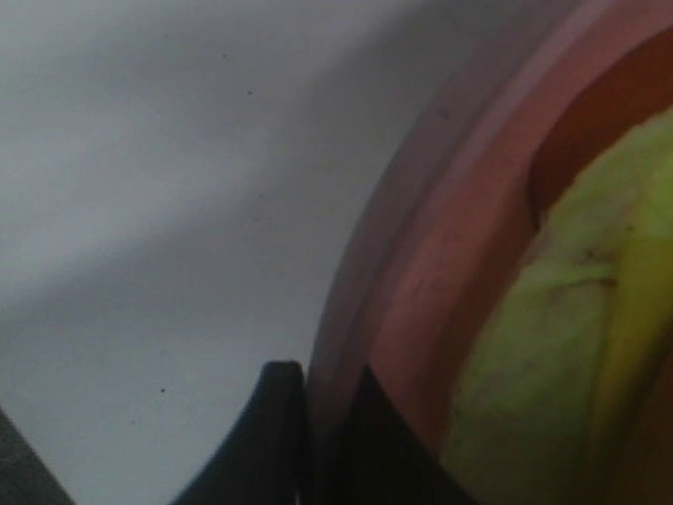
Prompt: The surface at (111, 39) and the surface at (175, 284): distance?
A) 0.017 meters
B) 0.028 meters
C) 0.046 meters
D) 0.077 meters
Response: D

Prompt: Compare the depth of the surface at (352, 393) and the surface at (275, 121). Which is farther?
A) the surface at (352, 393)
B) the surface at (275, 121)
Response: B

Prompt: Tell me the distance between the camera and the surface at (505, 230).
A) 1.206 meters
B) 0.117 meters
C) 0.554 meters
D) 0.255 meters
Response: B

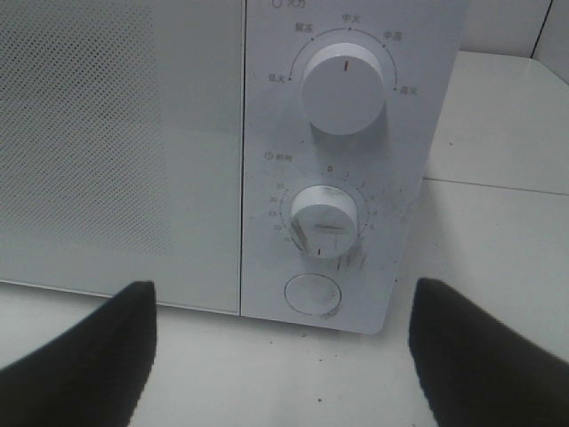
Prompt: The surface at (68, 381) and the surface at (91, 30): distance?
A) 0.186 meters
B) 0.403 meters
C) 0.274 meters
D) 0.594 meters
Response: A

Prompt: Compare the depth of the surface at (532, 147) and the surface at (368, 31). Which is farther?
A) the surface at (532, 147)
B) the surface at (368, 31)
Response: A

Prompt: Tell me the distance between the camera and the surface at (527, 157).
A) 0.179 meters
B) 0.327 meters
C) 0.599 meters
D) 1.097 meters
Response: C

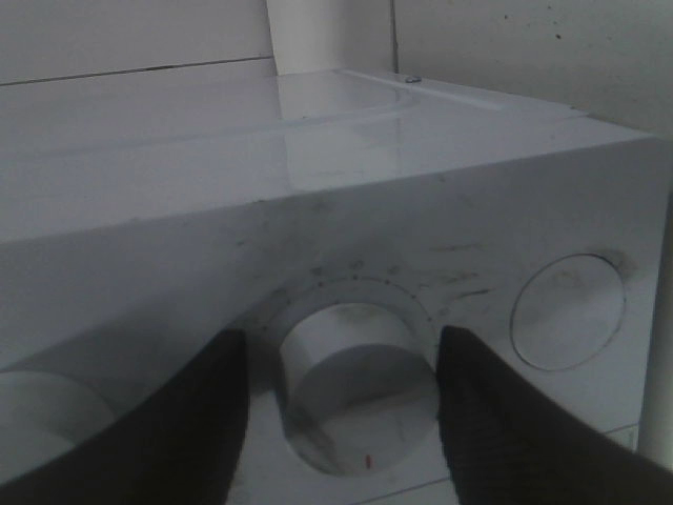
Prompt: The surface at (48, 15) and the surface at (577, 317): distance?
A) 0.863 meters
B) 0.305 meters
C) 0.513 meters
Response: A

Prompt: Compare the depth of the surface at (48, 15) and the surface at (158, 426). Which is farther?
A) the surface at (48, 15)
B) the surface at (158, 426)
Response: A

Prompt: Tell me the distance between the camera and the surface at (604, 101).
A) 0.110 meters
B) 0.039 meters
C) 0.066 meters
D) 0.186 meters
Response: D

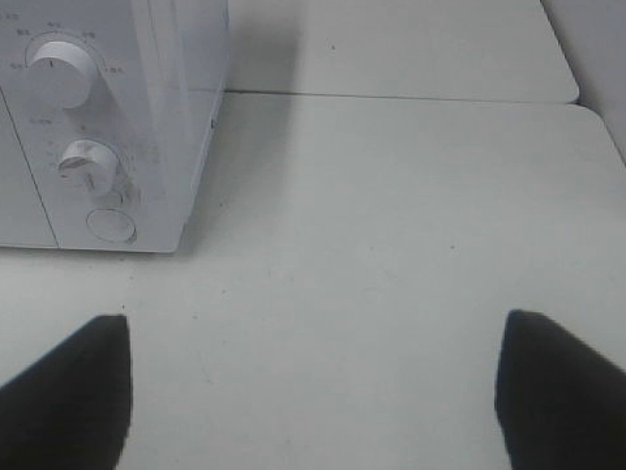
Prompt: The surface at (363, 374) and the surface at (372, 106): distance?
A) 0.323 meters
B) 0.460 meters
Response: A

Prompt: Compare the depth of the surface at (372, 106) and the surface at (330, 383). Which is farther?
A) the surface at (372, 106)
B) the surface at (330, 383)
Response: A

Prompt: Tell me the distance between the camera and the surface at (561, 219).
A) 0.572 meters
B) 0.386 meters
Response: A

